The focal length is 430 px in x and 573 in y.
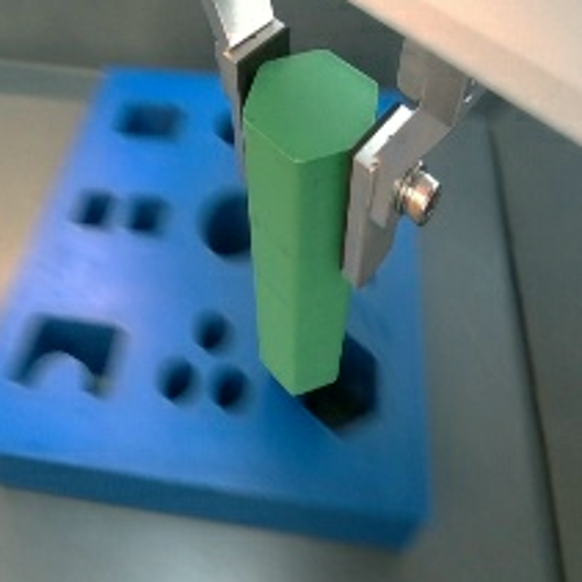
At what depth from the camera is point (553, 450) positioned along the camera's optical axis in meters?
0.25

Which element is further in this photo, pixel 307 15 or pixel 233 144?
pixel 307 15

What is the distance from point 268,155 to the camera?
0.12 m

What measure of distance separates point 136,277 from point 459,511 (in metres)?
0.20

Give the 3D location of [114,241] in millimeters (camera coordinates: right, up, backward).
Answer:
(-104, 22, -253)

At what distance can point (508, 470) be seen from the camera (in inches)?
9.76

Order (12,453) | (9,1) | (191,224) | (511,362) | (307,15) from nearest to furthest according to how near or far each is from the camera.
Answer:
(12,453) < (191,224) < (511,362) < (307,15) < (9,1)

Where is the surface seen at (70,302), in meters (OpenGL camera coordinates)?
(-0.121, -0.005, -0.233)

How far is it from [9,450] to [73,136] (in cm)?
23.9

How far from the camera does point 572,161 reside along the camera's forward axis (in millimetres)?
297

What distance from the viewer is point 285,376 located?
18.0 cm

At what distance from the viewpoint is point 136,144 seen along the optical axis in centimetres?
29.0

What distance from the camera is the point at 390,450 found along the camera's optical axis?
0.20 meters

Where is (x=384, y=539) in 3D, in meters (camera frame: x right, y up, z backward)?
(0.047, -0.093, -0.213)

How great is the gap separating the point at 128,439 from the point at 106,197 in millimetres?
129

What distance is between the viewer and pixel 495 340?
28.6cm

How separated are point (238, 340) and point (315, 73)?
4.90 inches

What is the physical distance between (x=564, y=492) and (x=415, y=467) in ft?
0.34

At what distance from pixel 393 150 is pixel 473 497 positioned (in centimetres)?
19.2

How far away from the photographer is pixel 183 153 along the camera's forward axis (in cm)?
28.6

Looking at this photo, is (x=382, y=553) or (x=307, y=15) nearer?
(x=382, y=553)

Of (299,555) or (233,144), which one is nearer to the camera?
(299,555)

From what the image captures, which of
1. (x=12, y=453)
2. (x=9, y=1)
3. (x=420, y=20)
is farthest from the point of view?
(x=9, y=1)
